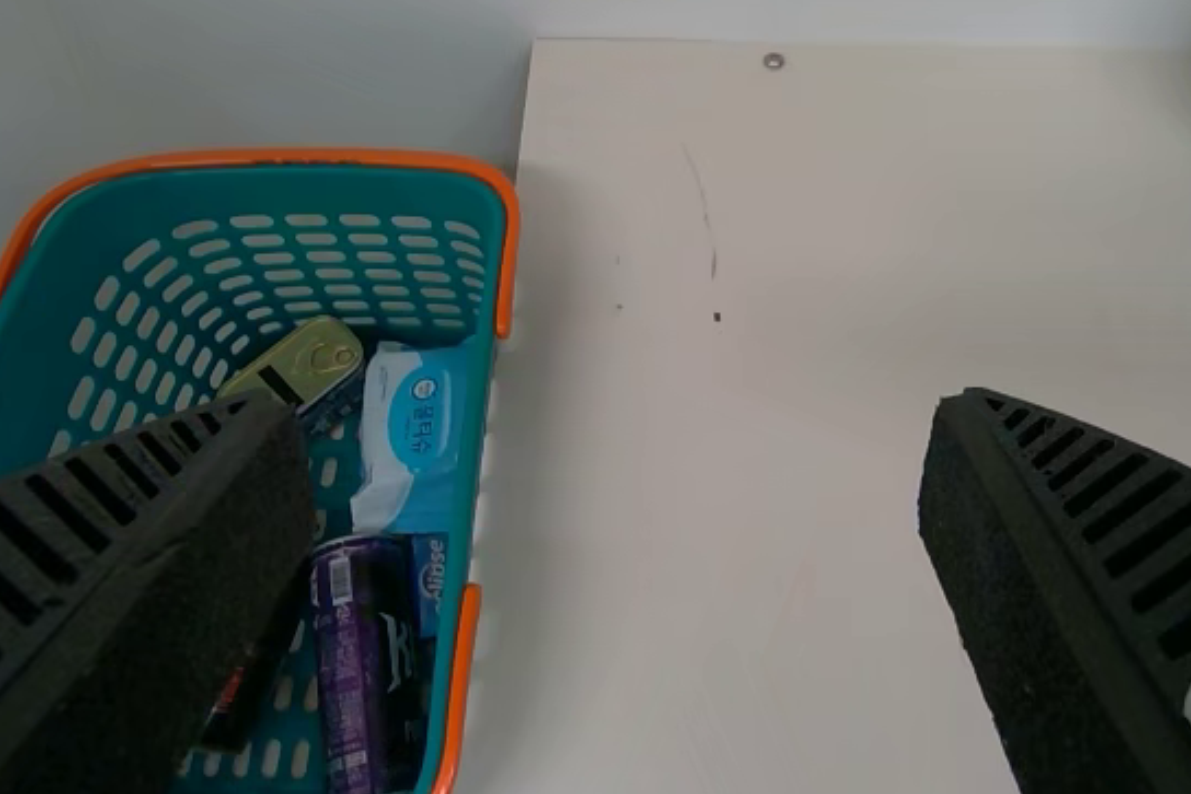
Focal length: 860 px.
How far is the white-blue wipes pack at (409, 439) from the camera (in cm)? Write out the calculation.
Real size ~ 12.5 cm
Edge pixels: (399, 530), (419, 350)
Size in pixels = sqrt((419 - 399)**2 + (530 - 350)**2) = 181 px
Distance = focal length * real size / size in pixels = 860 * 12.5 / 181 = 59.4 cm
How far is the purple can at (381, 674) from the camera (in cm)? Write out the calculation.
Real size ~ 5.6 cm
Edge pixels: (317, 680), (418, 672)
Size in pixels = sqrt((418 - 317)**2 + (680 - 672)**2) = 101 px
Distance = focal length * real size / size in pixels = 860 * 5.6 / 101 = 47.7 cm
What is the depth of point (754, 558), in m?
0.437
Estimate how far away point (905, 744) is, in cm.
39.7
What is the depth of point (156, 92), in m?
0.648
